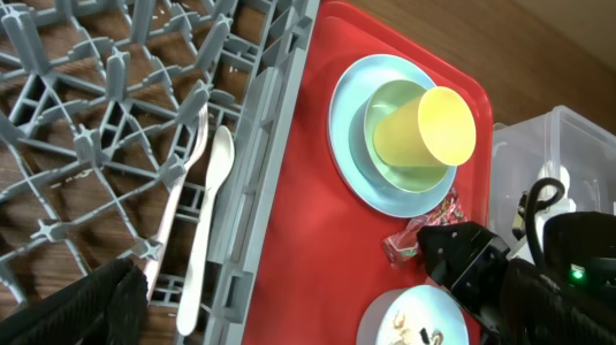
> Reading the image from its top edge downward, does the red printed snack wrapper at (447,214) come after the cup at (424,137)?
yes
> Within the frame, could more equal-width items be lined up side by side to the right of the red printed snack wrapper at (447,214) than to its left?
no
